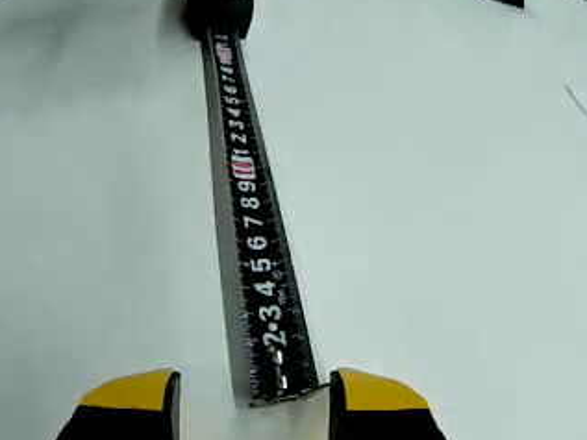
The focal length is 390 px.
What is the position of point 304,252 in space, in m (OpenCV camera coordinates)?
(0.005, 0.014, 0.171)

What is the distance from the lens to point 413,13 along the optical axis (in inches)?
12.36

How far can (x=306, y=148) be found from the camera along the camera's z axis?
0.20 metres

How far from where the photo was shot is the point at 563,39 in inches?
14.87

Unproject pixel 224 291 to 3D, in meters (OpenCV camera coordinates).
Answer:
(-0.027, 0.029, 0.156)

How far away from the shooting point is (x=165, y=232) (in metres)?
0.17

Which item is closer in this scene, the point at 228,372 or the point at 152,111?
the point at 228,372

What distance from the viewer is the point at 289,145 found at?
20.3cm

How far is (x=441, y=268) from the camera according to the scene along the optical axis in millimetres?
177

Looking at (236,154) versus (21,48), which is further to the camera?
(21,48)

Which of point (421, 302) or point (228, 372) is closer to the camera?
point (228, 372)

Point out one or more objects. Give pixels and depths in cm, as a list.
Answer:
- blade (245, 207): 16.9 cm

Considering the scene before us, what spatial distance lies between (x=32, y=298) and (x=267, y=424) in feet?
0.35

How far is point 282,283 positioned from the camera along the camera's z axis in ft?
0.50

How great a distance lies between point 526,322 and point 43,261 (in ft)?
0.75

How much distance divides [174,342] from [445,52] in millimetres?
288

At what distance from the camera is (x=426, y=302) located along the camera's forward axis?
167 millimetres

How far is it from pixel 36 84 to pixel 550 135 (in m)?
0.37
